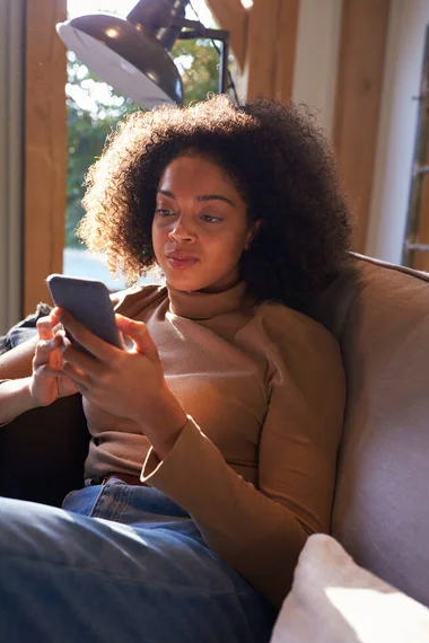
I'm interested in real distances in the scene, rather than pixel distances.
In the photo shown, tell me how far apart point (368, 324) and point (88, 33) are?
2.94 ft

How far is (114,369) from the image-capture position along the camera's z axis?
0.81 meters

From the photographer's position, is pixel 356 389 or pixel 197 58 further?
pixel 197 58

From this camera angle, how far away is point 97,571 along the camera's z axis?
2.53ft

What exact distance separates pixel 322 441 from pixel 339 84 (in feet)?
5.82

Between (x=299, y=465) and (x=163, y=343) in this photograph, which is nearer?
(x=299, y=465)

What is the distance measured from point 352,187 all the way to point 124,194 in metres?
1.30

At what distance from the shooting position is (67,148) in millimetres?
2222

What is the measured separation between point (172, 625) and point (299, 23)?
211cm

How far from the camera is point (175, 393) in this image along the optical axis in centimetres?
104

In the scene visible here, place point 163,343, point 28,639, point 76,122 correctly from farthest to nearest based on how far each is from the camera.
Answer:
point 76,122
point 163,343
point 28,639

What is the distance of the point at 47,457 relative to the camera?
47.6 inches

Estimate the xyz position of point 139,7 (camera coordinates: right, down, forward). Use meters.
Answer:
(-0.17, -0.72, 1.54)

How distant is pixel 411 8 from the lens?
2206mm

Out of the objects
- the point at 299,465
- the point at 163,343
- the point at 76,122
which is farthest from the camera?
the point at 76,122

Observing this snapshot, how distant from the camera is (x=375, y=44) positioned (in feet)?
7.68

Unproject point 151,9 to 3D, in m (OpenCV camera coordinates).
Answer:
(-0.14, -0.71, 1.54)

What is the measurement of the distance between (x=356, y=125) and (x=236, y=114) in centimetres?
133

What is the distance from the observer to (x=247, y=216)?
1.15 m

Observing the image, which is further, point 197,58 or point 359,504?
point 197,58

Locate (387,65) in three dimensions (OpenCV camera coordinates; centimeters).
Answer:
(61, -90, 236)

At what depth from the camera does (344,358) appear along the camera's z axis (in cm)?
103

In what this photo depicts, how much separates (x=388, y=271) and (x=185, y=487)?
1.65ft
